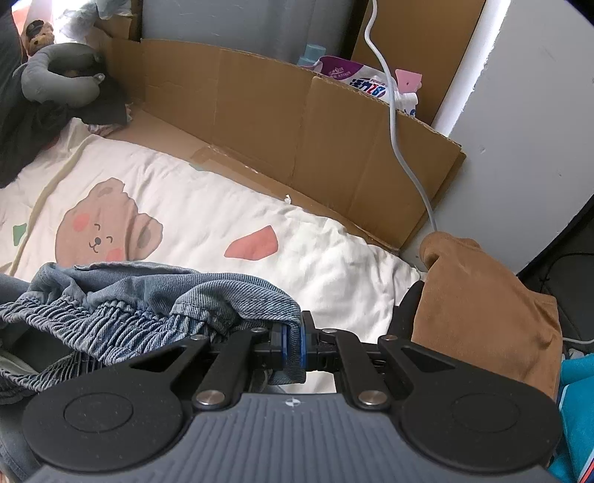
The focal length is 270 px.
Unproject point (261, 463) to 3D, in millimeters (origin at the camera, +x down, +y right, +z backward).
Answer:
(38, -6, -39)

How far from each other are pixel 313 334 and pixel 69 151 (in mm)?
673

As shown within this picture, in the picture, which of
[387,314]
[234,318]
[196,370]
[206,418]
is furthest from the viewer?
[387,314]

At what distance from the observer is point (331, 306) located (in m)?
0.363

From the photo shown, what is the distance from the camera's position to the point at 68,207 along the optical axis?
1.244 feet

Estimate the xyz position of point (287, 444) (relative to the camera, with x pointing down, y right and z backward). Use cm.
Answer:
(3.7, -0.1, -4.4)

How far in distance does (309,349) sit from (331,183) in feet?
1.275

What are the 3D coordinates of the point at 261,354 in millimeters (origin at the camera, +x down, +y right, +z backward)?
(35, -11, -90)

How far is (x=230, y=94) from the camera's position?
1.495ft

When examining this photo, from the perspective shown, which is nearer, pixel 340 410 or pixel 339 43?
pixel 340 410

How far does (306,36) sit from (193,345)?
0.594 meters

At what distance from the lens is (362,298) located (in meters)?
0.377

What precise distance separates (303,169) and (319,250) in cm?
15.3

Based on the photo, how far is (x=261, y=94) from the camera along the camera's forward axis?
420mm

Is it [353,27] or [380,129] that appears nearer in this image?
[380,129]

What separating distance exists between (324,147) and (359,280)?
0.212m

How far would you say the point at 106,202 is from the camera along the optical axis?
15.83 inches

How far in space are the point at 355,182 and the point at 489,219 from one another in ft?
0.714

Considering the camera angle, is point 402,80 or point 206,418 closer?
point 206,418

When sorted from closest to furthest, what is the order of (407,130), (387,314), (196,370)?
1. (196,370)
2. (407,130)
3. (387,314)

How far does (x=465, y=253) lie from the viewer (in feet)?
0.901

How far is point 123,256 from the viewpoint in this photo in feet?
1.155

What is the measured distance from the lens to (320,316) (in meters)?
0.353
